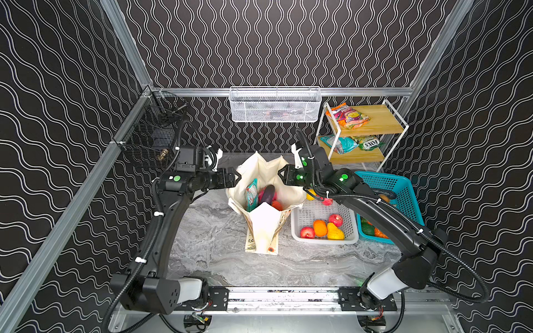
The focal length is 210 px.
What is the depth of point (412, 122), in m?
0.965
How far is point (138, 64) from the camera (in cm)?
84.1
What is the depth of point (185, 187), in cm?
48.7
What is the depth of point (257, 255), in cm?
86.2
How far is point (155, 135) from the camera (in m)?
0.925
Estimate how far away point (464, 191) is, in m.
0.692
